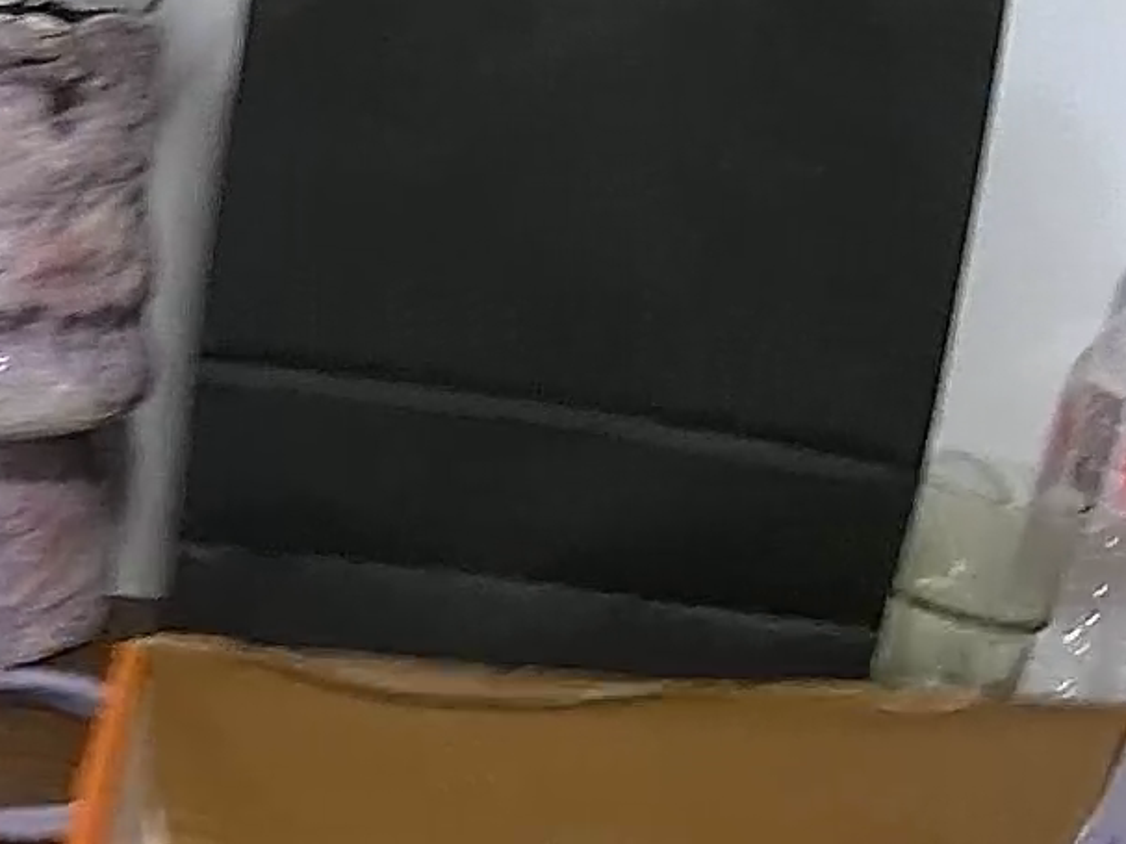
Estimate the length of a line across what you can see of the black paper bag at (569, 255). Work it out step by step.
Real size: about 24.6 cm
Edges: (219, 198), (950, 318)
Size in pixels = sqrt((950 - 219)^2 + (318 - 198)^2) = 741 px
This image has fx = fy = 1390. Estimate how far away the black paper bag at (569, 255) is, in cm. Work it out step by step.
Distance = focal length * real size / size in pixels = 1390 * 24.6 / 741 = 46.1 cm
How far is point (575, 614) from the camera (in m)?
0.48
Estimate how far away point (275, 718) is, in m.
0.39
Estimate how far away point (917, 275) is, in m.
0.44
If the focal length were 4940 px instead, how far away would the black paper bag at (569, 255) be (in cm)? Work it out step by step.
Distance = focal length * real size / size in pixels = 4940 * 24.6 / 741 = 164.0 cm
